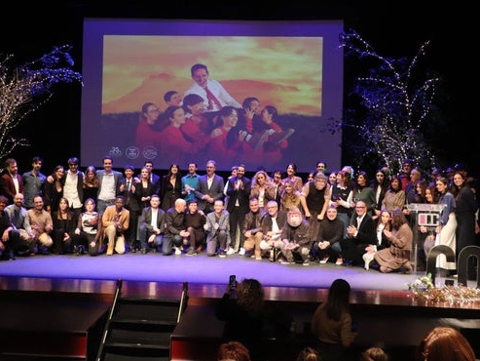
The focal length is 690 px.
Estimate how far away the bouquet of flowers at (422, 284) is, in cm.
757.4
